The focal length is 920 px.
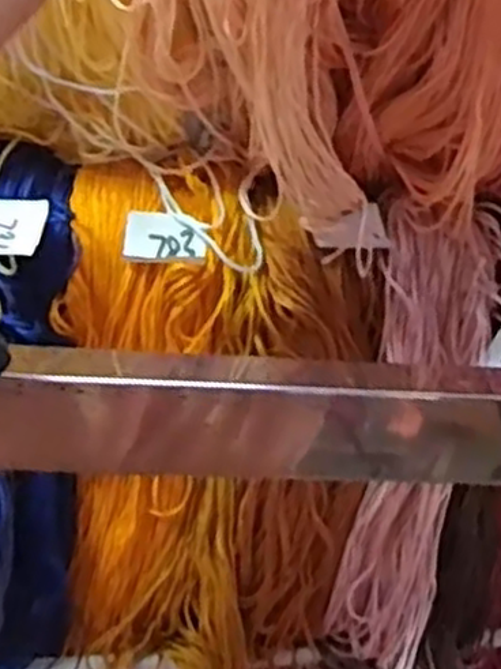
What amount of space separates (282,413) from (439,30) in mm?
283

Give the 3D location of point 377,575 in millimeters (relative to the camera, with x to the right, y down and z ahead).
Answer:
(50, 95, 360)

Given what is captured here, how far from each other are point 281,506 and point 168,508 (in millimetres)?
44

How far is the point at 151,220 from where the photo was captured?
30.0 centimetres

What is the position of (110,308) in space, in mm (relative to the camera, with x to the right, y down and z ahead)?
(-46, -9, 305)

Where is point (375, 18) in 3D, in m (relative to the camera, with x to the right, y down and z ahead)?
(0.038, -0.096, 0.277)

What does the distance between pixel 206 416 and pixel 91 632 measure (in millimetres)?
161

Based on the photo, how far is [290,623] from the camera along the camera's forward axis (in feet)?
1.190

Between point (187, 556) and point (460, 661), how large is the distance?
0.121 metres

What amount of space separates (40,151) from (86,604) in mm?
182

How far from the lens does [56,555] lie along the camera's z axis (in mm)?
353

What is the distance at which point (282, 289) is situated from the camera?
1.008 ft

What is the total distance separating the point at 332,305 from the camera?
0.307m

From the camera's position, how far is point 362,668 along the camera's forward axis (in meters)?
0.374

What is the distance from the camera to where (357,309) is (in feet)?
1.019

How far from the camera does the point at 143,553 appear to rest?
0.365 metres

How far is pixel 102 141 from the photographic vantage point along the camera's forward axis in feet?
0.975

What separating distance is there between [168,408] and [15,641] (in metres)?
0.175
